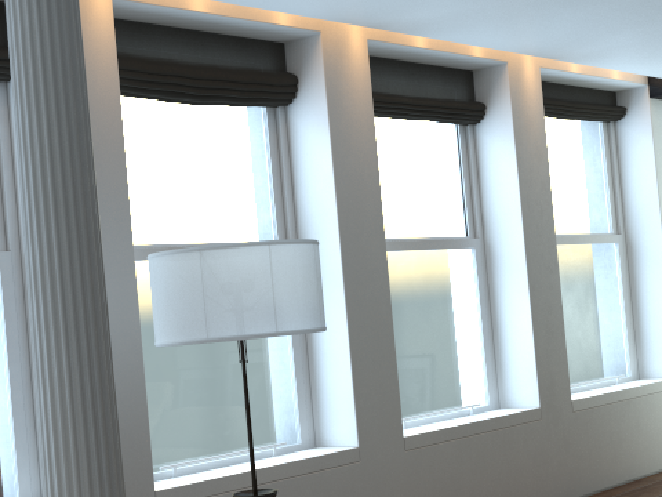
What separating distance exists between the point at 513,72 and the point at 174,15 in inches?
113

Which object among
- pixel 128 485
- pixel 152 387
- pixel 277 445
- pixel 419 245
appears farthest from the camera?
pixel 419 245

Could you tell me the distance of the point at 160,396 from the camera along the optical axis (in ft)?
20.3

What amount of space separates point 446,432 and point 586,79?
3.24 meters

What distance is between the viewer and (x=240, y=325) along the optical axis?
4.63 meters

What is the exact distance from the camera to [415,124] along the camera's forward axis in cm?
803

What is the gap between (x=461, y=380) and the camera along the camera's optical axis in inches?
317

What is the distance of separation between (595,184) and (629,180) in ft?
1.14

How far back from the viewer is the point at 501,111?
828 centimetres

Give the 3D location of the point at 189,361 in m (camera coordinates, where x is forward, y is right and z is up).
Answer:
(6.36, -0.74, -0.59)

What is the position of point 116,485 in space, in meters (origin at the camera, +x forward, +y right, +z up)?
(2.61, -0.46, -0.51)

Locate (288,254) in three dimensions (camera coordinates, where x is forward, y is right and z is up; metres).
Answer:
(4.73, -0.16, -0.02)

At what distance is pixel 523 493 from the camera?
7.87 m

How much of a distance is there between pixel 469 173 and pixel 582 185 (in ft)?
4.91

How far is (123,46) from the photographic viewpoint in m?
6.20

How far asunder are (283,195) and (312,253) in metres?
2.21

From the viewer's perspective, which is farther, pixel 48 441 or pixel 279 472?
pixel 279 472

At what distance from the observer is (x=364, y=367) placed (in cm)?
686

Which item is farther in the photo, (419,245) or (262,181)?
(419,245)

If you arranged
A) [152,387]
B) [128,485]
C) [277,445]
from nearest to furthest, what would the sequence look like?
[128,485], [152,387], [277,445]

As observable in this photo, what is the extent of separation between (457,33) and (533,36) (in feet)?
1.83

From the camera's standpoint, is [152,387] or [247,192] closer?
[152,387]

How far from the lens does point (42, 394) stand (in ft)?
8.54
